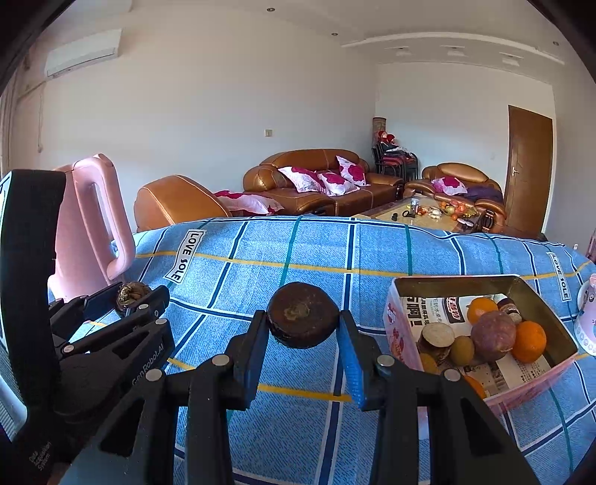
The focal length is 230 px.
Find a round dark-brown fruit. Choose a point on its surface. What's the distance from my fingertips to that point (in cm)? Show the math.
Where the fingertips would meet: pixel (302, 320), depth ≈ 12.9 cm
Round dark-brown fruit: pixel (303, 315), depth ≈ 11.1 cm
Forward = object depth − fingertip depth = 11.1 − 12.9 = -1.8 cm
Right of the fingertips ≈ 0.0 cm
Down from the fingertips ≈ -0.7 cm
Total distance = √(forward² + right² + down²) = √((-1.8)² + 0.0² + (-0.7)²) = 1.9 cm
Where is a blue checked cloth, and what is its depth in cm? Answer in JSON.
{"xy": [303, 437], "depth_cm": 12.3}
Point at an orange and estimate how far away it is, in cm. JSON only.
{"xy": [483, 305], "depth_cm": 18.3}
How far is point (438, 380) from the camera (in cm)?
6.3
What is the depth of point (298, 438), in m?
0.121
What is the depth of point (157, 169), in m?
1.720
